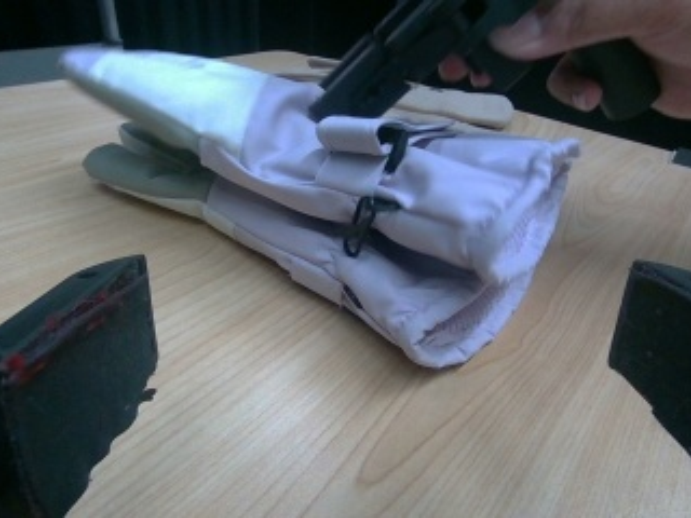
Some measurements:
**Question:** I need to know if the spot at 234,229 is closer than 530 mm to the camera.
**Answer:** yes

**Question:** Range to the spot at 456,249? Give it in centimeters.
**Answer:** Looks like 15.4 cm.

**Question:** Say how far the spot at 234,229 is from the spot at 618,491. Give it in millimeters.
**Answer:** I get 179 mm.

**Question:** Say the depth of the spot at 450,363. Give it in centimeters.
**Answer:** The depth is 17.1 cm.

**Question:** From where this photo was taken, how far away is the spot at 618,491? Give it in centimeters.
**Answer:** Roughly 14.1 cm.

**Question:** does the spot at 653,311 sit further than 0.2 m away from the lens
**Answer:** no

